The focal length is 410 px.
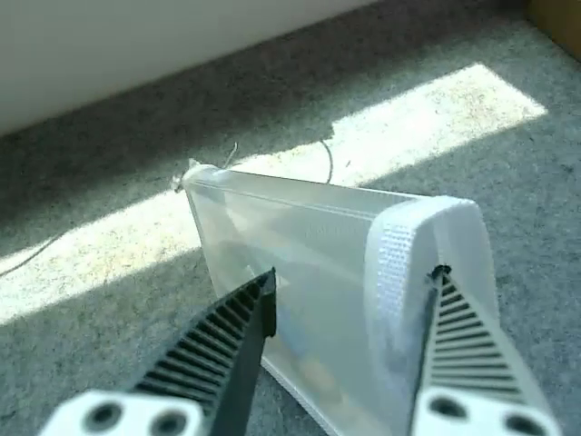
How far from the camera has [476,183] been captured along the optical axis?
0.363 metres

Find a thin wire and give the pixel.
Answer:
(331,163)

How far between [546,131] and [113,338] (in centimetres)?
41.9

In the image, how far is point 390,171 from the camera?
371mm

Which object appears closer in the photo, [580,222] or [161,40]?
[580,222]

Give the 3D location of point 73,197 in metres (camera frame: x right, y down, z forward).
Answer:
(-0.195, -0.019, 0.369)

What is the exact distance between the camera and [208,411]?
0.253 feet

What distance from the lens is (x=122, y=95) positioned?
424mm

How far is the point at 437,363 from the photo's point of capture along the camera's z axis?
0.271ft

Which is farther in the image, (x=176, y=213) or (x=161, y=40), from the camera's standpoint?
(x=161, y=40)

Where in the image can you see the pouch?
[300, 255]

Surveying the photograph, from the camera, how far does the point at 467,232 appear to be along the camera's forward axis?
0.401 feet

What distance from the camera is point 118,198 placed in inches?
14.47

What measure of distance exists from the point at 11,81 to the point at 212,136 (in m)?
0.185

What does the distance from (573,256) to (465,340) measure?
0.307 meters

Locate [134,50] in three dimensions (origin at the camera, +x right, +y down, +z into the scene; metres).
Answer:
(-0.150, -0.162, 0.398)

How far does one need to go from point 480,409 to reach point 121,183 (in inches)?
14.30

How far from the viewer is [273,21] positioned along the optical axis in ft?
1.439

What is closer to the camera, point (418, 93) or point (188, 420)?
point (188, 420)
